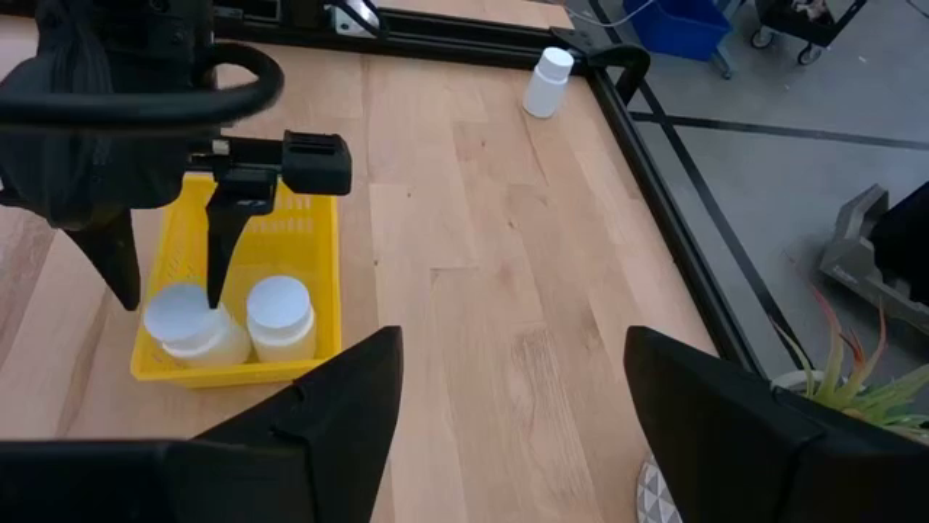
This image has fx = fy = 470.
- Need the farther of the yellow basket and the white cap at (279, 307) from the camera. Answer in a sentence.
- Comparing how far the yellow basket and the white cap at (279, 307) are from the camera, the farther is the yellow basket.
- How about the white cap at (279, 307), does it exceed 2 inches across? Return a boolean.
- False
